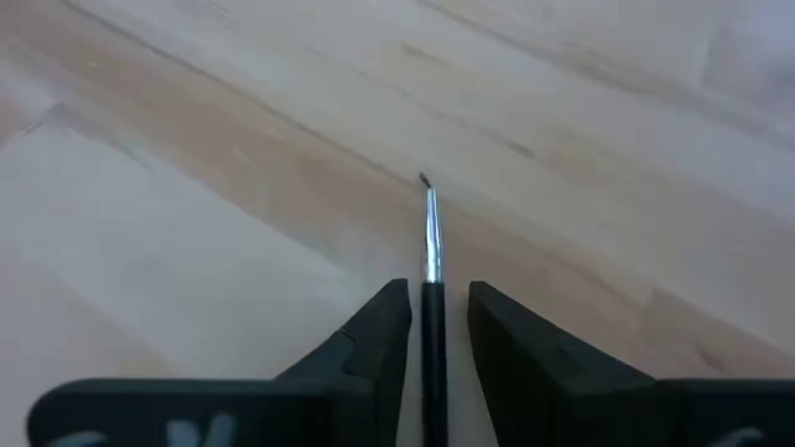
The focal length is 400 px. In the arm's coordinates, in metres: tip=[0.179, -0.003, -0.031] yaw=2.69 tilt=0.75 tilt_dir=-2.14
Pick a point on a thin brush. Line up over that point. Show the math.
Thin brush: at (430, 248)
Where the gripper would land: (438, 293)
Offset right in the image ≈ -0.003 m
Offset up in the image ≈ 0.010 m
Image right, in the arm's axes = (cos(yaw), sin(yaw)) = (cos(2.69), sin(2.69)) = (-0.900, 0.436)
Image up, in the arm's axes = (-sin(yaw), cos(yaw)) = (-0.436, -0.900)
Move = offset right * image right + offset up * image up = -0.003 * (-0.900, 0.436) + 0.010 * (-0.436, -0.900) = (-0.002, -0.010) m
New position = tip + move = (0.179, -0.003) + (-0.002, -0.010) = (0.177, -0.013) m
Distance to move = sqrt((-0.002)^2 + (-0.010)^2) = 0.010 m
Already lined up (within 0.02 m)? 0.010 < 0.02, so yes
